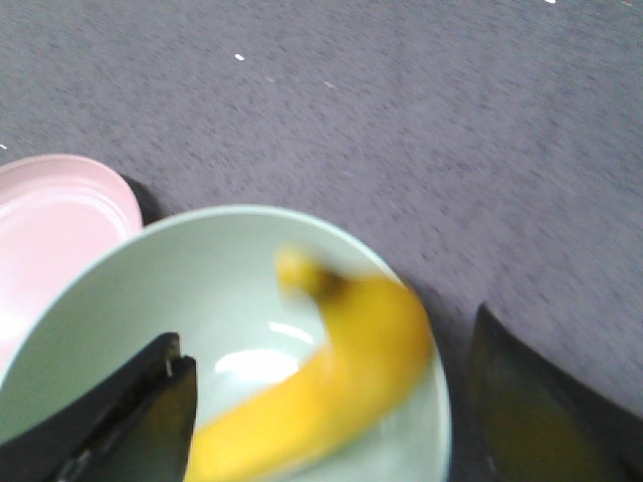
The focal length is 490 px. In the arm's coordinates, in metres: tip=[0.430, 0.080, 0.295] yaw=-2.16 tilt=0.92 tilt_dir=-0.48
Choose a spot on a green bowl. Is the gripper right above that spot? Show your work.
Green bowl: pixel (195, 276)
Where the gripper would land: (366, 436)
Error right in the picture ≈ -0.089 m
Error up in the picture ≈ 0.088 m
Picture right, in the arm's axes = (cos(yaw), sin(yaw)) = (cos(-2.16), sin(-2.16)) = (-0.556, -0.831)
Picture up, in the arm's axes = (-sin(yaw), cos(yaw)) = (0.831, -0.556)
Move = error right * picture right + error up * picture up = -0.089 * (-0.556, -0.831) + 0.088 * (0.831, -0.556) = (0.123, 0.025) m
Target = tip + move = (0.430, 0.080) + (0.123, 0.025) = (0.553, 0.105) m
Distance to move = sqrt(0.123^2 + 0.025^2) = 0.126 m
Lined up (within 0.02 m)? 0.126 >= 0.02, so no
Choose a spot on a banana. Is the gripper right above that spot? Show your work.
Banana: pixel (372, 362)
Where the gripper would land: (366, 436)
Error right in the picture ≈ 0.006 m
Error up in the picture ≈ 0.021 m
Picture right, in the arm's axes = (cos(yaw), sin(yaw)) = (cos(-2.16), sin(-2.16)) = (-0.556, -0.831)
Picture up, in the arm's axes = (-sin(yaw), cos(yaw)) = (0.831, -0.556)
Move = error right * picture right + error up * picture up = 0.006 * (-0.556, -0.831) + 0.021 * (0.831, -0.556) = (0.014, -0.017) m
Target = tip + move = (0.430, 0.080) + (0.014, -0.017) = (0.444, 0.063) m
Distance to move = sqrt(0.014^2 + (-0.017)^2) = 0.022 m
Lined up (within 0.02 m)? 0.022 >= 0.02, so no
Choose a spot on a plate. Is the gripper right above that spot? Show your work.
Plate: pixel (67, 208)
Where the gripper would land: (366, 436)
Error right in the picture ≈ -0.222 m
Error up in the picture ≈ 0.183 m
Picture right, in the arm's axes = (cos(yaw), sin(yaw)) = (cos(-2.16), sin(-2.16)) = (-0.556, -0.831)
Picture up, in the arm's axes = (-sin(yaw), cos(yaw)) = (0.831, -0.556)
Move = error right * picture right + error up * picture up = -0.222 * (-0.556, -0.831) + 0.183 * (0.831, -0.556) = (0.276, 0.083) m
Target = tip + move = (0.430, 0.080) + (0.276, 0.083) = (0.706, 0.163) m
Distance to move = sqrt(0.276^2 + 0.083^2) = 0.288 m
Lined up (within 0.02 m)? 0.288 >= 0.02, so no
